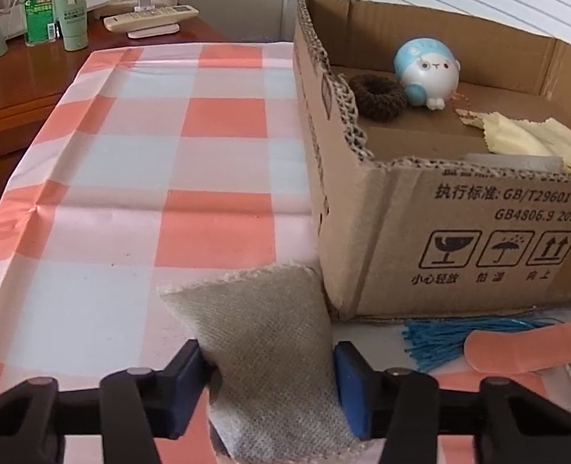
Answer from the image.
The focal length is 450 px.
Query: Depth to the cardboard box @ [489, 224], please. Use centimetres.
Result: Around 14.6cm.
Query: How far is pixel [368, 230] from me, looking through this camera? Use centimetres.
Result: The camera is 14.4cm from pixel [368, 230].
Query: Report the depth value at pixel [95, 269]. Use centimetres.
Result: Maybe 19.1cm.
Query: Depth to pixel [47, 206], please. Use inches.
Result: It's 8.3in away.
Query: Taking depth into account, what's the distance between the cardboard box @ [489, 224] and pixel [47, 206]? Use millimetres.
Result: Roughly 204mm in a straight line.
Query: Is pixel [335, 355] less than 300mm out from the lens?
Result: Yes
